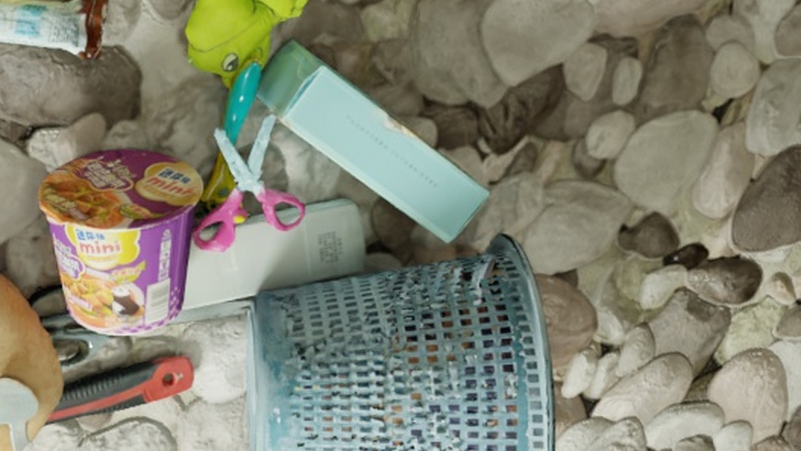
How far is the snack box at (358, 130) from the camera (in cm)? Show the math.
Edge pixels: (266, 65), (469, 221)
Physical size ~ 18.5 cm
Size in pixels = sqrt((469 - 266)**2 + (221 - 65)**2) = 256 px
Focal length ~ 1390 px
Distance from the camera = focal length * physical size / size in pixels = 1390 * 18.5 / 256 = 100.4 cm
